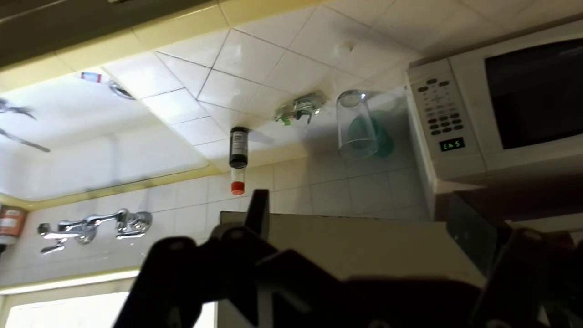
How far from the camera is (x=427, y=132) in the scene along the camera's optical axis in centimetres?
58.8

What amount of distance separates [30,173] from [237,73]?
1.007m

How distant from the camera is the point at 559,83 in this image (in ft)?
1.798

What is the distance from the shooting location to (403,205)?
873 millimetres

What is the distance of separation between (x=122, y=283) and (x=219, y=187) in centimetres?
43.3

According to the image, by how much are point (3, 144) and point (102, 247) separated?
48.1cm

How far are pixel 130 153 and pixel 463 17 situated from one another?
39.52 inches

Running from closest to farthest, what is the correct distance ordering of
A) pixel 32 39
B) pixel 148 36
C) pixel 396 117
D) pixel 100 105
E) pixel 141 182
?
1. pixel 148 36
2. pixel 32 39
3. pixel 396 117
4. pixel 100 105
5. pixel 141 182

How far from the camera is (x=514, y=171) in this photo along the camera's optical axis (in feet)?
1.756

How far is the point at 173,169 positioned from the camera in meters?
1.056

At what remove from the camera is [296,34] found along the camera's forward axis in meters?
0.585

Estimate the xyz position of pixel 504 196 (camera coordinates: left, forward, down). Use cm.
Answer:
(-38.2, 60.7, 5.6)

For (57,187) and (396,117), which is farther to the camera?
(57,187)

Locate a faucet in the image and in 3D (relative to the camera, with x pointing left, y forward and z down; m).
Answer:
(87, 233), at (0.595, 0.962, 0.196)

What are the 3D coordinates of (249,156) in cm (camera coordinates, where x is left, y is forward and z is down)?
(12.9, 96.9, -2.6)

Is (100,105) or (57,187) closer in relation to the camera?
(100,105)

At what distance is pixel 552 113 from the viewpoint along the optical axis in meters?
0.532

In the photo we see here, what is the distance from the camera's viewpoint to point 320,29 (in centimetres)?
57.7
